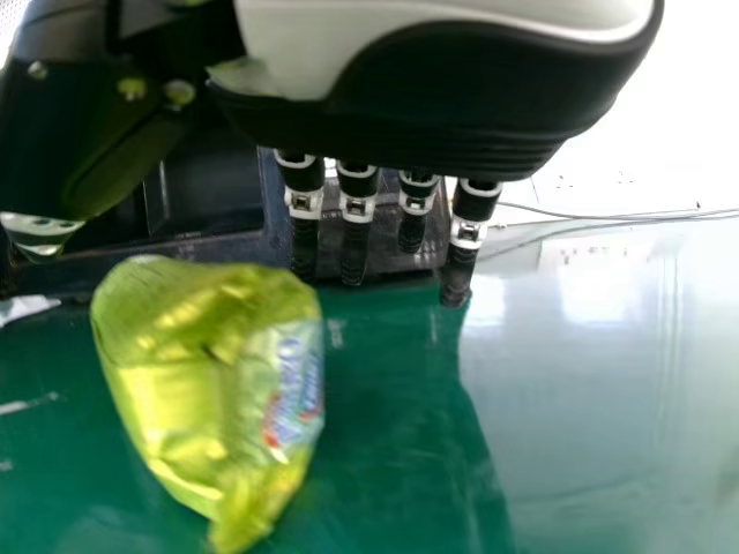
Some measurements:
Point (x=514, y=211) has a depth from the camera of 66.3 centimetres.
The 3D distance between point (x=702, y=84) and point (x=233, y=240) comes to 80.0 centimetres.
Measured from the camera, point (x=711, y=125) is 59.9 centimetres away.
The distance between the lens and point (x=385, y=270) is 28.9 centimetres.
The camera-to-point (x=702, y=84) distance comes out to 59.5 centimetres.
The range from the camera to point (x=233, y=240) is 32.6 centimetres.
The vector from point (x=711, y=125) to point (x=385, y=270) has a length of 70.5 centimetres.
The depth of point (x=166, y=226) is 60.1 centimetres.
